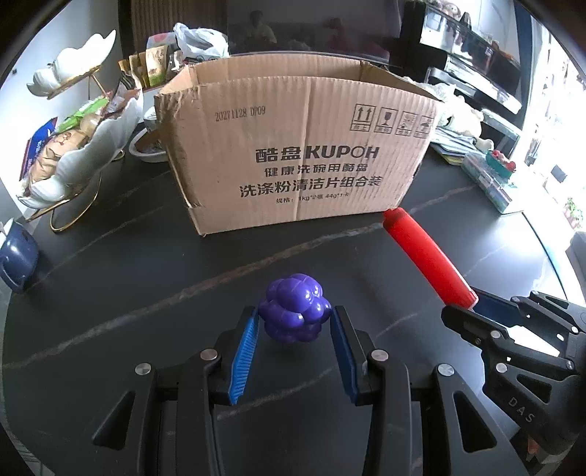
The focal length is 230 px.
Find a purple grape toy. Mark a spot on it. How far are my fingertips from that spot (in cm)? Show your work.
Where the fingertips would meet: at (293, 313), depth ~ 13.1 cm
Purple grape toy: at (293, 309), depth ~ 10.4 cm
Ahead = object depth - fingertip depth = 10.4 - 13.1 = -2.7 cm
Right of the fingertips ~ 0.0 cm
Down from the fingertips ~ -0.9 cm
Total distance = sqrt(ahead**2 + right**2 + down**2) = sqrt((-2.7)**2 + 0.0**2 + (-0.9)**2) = 2.8 cm
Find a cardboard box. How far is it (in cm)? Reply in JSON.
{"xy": [267, 139], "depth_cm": 14.6}
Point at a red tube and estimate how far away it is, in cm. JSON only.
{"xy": [442, 275], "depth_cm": 13.7}
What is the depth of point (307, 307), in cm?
10.5
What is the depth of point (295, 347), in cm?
16.9
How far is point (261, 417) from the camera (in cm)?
13.6
